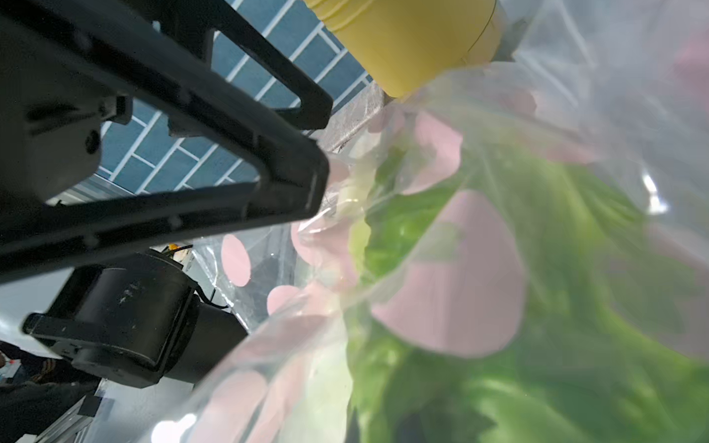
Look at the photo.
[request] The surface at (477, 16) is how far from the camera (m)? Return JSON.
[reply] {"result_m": 0.231}
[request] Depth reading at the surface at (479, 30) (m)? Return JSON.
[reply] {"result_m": 0.234}
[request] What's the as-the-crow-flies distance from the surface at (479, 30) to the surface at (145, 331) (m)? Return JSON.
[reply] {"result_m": 0.311}
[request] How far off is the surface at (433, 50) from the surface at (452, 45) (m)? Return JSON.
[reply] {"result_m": 0.014}
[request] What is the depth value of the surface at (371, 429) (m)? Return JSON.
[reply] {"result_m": 0.137}
